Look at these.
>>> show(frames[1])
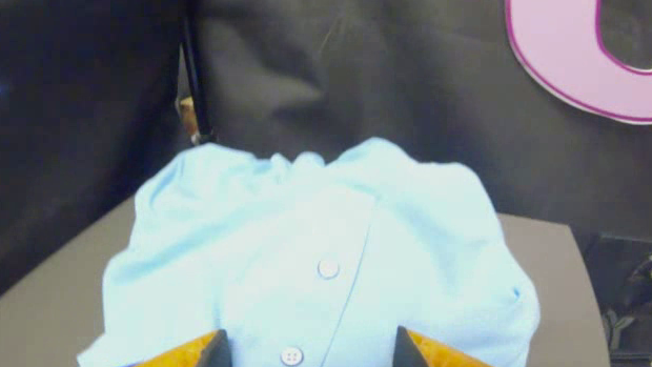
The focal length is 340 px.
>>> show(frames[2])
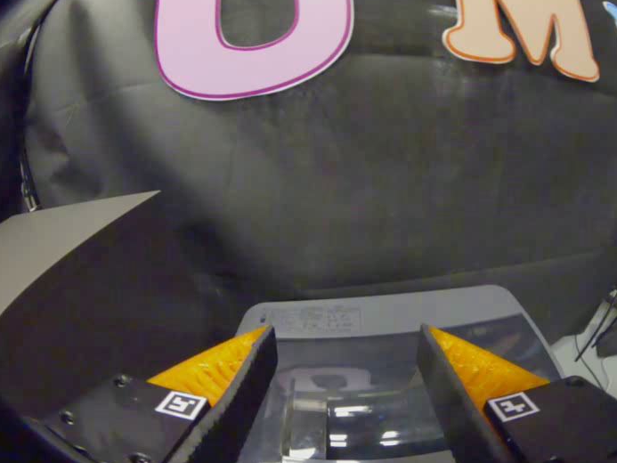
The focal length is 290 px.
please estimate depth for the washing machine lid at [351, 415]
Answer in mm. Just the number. 217
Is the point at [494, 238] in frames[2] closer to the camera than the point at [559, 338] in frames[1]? no
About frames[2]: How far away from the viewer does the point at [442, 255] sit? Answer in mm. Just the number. 408
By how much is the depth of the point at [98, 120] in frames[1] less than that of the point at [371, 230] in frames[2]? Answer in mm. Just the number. 158
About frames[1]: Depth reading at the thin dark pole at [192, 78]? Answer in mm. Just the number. 350
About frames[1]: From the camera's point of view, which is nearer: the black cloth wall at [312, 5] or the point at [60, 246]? point at [60, 246]
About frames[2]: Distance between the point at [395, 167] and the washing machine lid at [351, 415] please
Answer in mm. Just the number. 322
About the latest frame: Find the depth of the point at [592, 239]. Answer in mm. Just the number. 381
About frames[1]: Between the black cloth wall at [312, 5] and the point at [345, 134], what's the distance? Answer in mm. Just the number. 156
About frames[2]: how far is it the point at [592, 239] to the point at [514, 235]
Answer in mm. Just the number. 240
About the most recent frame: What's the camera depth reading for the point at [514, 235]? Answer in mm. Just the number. 386
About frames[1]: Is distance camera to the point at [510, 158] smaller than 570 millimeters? yes
